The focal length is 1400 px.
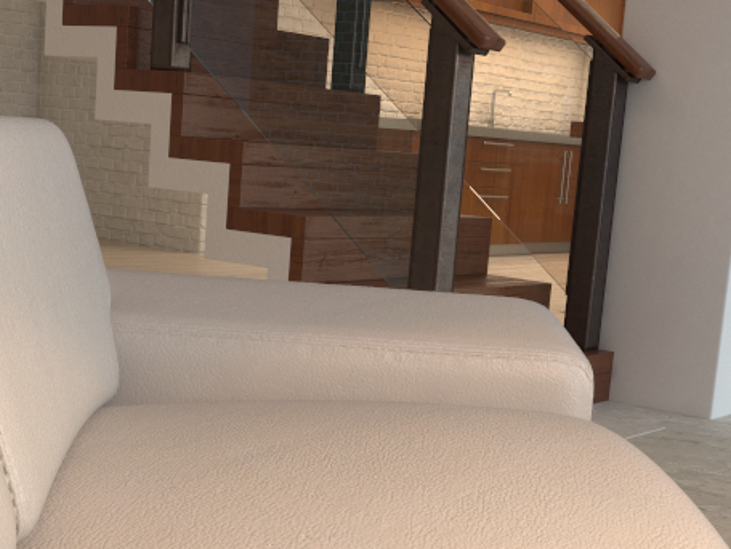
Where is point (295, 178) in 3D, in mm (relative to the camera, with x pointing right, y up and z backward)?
(-213, 285, -4286)

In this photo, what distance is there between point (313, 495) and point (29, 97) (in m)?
8.49

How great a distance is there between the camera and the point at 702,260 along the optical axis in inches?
170

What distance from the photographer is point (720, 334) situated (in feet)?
14.0

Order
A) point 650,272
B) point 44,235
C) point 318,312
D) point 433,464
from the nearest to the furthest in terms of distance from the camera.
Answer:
point 433,464, point 44,235, point 318,312, point 650,272

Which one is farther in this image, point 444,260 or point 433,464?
point 444,260

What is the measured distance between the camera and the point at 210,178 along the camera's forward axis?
13.6 feet

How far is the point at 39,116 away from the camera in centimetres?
947

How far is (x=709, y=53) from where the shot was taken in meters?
4.29

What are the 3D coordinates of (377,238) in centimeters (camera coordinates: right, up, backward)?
(3, 10, -386)

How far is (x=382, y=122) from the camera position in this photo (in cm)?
384

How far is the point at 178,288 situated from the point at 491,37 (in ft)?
5.48

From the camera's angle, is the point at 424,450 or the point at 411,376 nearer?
the point at 424,450

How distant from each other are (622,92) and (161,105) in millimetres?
1423

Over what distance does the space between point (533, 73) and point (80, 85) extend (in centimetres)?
524

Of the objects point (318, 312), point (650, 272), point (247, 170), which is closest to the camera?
point (318, 312)

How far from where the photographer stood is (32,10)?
9375mm

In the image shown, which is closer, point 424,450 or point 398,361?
point 424,450

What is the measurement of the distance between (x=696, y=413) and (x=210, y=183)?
5.40ft

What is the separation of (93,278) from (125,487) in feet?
1.84

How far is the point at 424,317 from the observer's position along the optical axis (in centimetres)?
213

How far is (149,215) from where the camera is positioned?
29.1 ft

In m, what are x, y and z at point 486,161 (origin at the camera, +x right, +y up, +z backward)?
(0.40, 0.37, -4.70)
